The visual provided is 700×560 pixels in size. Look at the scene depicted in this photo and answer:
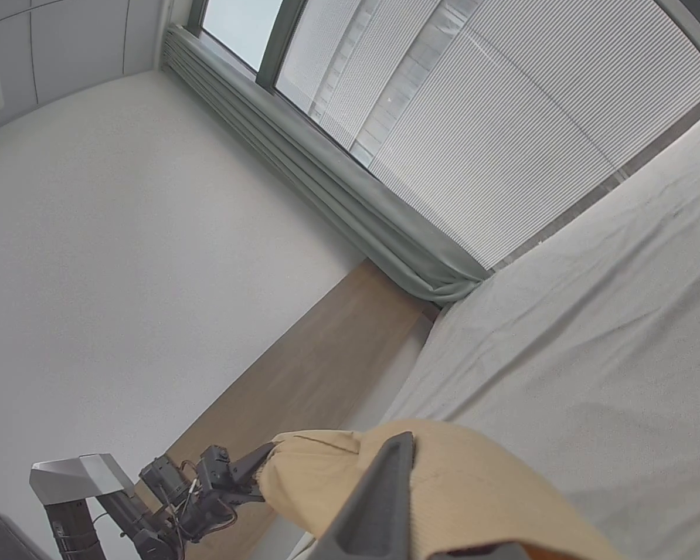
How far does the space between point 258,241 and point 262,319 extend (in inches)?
15.24

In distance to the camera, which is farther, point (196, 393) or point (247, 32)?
point (247, 32)

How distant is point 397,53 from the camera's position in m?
1.11

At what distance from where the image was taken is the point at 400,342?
1.34m

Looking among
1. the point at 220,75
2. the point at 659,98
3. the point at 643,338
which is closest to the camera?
the point at 643,338

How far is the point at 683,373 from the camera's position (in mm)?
221

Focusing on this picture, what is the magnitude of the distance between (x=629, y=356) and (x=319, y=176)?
1405 mm

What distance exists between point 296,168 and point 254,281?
1.978ft

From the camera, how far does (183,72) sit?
5.396ft

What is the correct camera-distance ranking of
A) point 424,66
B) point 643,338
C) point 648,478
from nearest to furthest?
point 648,478, point 643,338, point 424,66

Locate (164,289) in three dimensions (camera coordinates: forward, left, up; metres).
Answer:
(1.148, 0.740, -0.037)

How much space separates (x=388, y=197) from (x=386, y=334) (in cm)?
62.4

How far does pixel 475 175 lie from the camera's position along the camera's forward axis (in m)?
1.19

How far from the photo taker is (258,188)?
1572 mm

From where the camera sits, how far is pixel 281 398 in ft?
3.47

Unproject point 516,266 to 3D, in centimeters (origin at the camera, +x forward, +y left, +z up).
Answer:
(106.4, -64.5, 5.3)

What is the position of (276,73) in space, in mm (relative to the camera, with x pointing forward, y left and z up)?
(1544, 463, 1157)

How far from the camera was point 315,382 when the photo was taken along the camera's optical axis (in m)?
1.13

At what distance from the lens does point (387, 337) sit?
1338 mm

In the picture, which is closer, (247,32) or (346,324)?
(346,324)

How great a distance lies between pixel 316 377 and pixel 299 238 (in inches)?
27.15

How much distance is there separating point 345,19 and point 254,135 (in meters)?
0.75

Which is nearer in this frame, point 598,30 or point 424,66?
point 598,30
